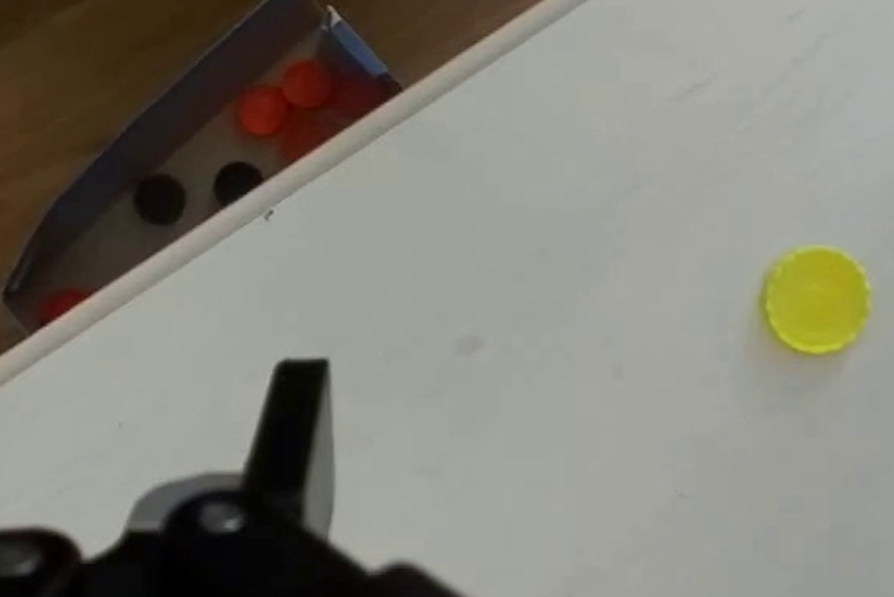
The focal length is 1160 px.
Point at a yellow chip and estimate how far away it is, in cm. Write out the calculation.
Pixel: (814, 288)
Opposite edges: (761, 300), (871, 300)
Apparent size = 871 - 761 = 110 px
Actual size ~ 3.2 cm
Depth = focal length * actual size / apparent size = 1160 * 3.2 / 110 = 33.7 cm
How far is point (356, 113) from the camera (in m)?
0.711
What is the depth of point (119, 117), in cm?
97.0
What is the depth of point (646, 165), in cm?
33.7
